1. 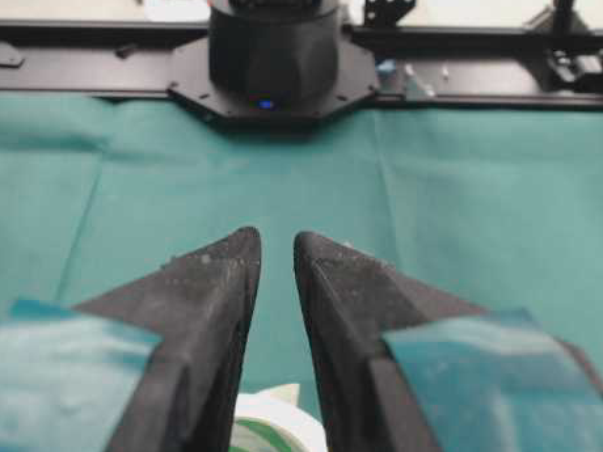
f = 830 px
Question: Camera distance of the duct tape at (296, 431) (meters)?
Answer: ~0.420 metres

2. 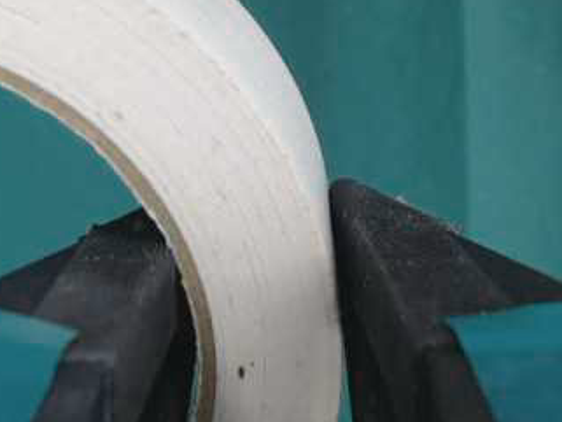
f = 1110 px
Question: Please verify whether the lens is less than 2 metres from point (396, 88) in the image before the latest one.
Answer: Yes

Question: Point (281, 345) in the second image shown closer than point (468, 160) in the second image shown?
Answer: Yes

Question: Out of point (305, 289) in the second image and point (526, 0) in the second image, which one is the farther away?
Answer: Point (526, 0) in the second image

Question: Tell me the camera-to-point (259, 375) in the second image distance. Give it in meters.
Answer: ~0.130 metres

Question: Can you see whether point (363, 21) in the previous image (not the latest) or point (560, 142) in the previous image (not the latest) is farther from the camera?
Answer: Point (363, 21) in the previous image (not the latest)

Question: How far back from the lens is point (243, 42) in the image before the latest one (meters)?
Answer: ~0.771 metres

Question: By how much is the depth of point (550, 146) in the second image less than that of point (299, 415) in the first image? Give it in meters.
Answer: 0.083 metres

